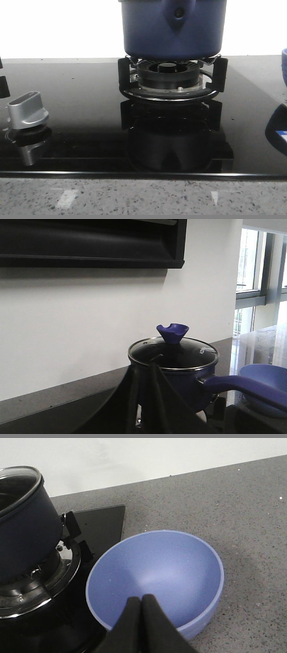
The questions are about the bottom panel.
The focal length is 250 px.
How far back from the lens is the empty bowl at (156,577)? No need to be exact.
~0.35 m

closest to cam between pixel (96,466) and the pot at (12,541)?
the pot at (12,541)

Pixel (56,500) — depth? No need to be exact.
~0.62 m

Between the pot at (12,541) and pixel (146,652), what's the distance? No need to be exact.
~0.27 m

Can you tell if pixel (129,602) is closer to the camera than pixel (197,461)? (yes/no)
yes

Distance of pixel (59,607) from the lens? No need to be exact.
~0.36 m

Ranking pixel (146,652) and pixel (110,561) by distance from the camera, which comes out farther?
pixel (110,561)

